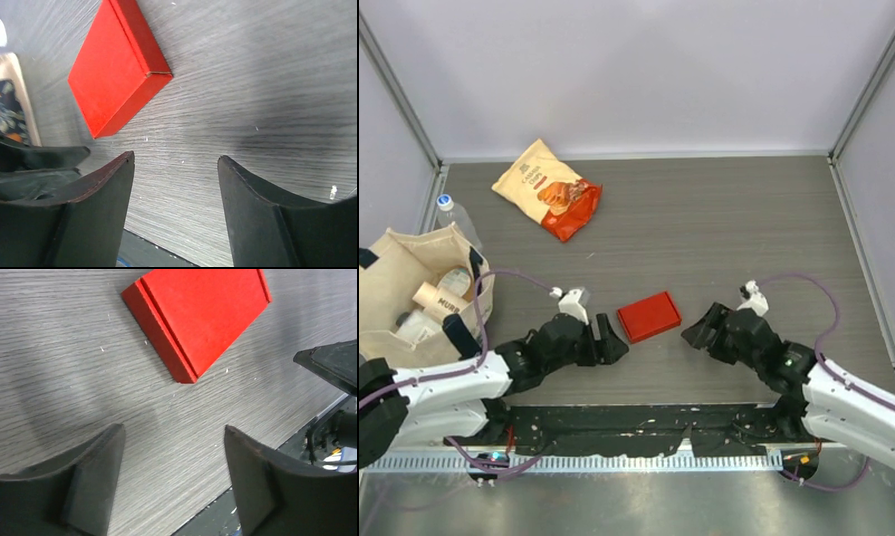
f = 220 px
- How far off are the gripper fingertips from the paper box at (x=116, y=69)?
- I estimate 9.1 cm.
